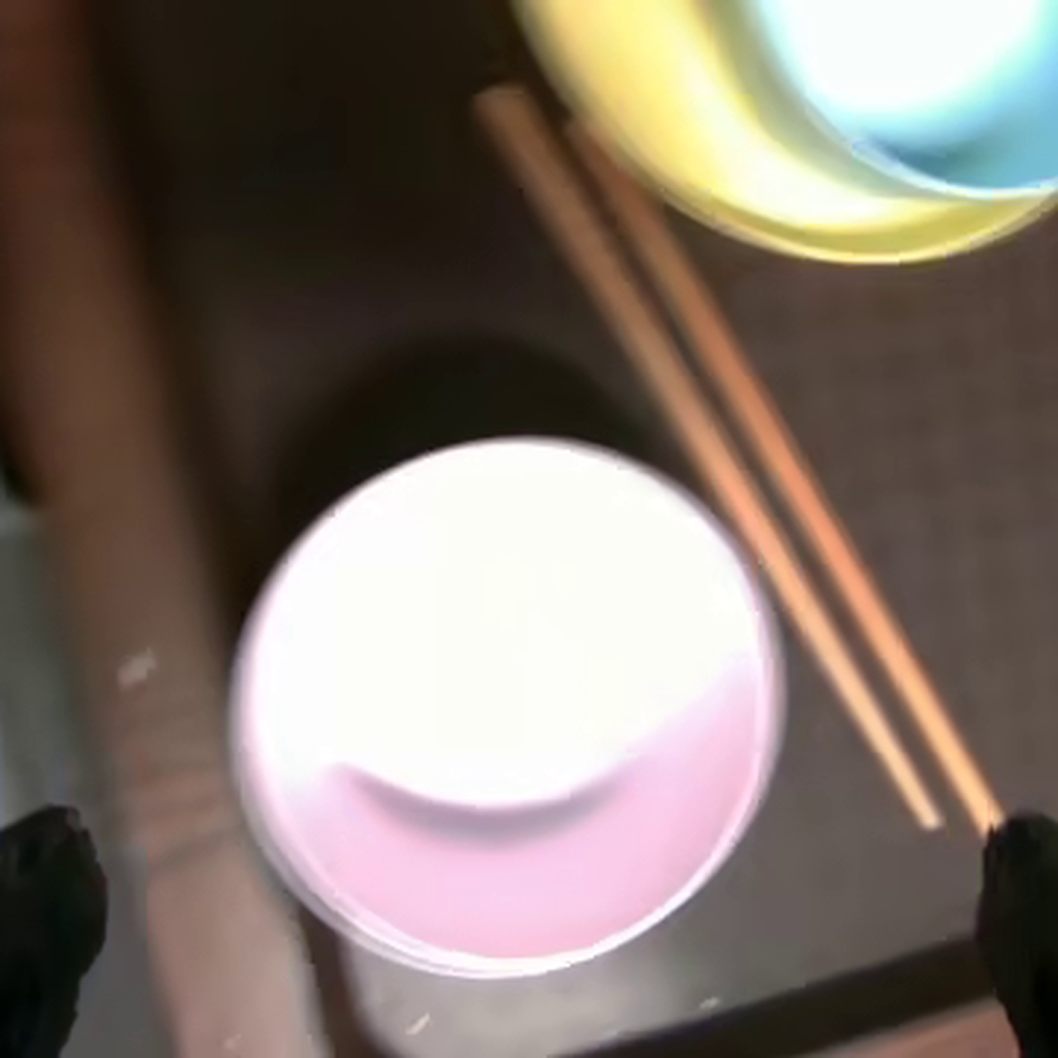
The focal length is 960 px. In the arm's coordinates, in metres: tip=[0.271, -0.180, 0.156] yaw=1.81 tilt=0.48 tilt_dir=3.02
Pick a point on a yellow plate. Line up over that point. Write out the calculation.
Yellow plate: pixel (636, 54)
Spot straight below the gripper: (418, 653)
Gap right in the picture: about 0.054 m
Gap up in the picture: about 0.158 m
Picture right, in the arm's axes = (cos(yaw), sin(yaw)) = (cos(1.81), sin(1.81)) = (-0.237, 0.972)
Picture up, in the arm's axes = (-sin(yaw), cos(yaw)) = (-0.972, -0.237)
Move = gap right * picture right + gap up * picture up = 0.054 * (-0.237, 0.972) + 0.158 * (-0.972, -0.237) = (-0.166, 0.015) m
Goal = tip + move = (0.271, -0.180) + (-0.166, 0.015) = (0.105, -0.165) m
Distance to move = sqrt((-0.166)^2 + 0.015^2) = 0.167 m
Lined up before the move (within 0.02 m)? 0.167 >= 0.02, so no
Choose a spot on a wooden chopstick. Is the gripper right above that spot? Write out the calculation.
Wooden chopstick: pixel (506, 107)
Spot straight below the gripper: (418, 653)
Gap right in the picture: about 0.022 m
Gap up in the picture: about 0.144 m
Picture right, in the arm's axes = (cos(yaw), sin(yaw)) = (cos(1.81), sin(1.81)) = (-0.237, 0.972)
Picture up, in the arm's axes = (-sin(yaw), cos(yaw)) = (-0.972, -0.237)
Move = gap right * picture right + gap up * picture up = 0.022 * (-0.237, 0.972) + 0.144 * (-0.972, -0.237) = (-0.145, -0.013) m
Goal = tip + move = (0.271, -0.180) + (-0.145, -0.013) = (0.126, -0.193) m
Distance to move = sqrt((-0.145)^2 + (-0.013)^2) = 0.146 m
Lined up (within 0.02 m)? 0.146 >= 0.02, so no
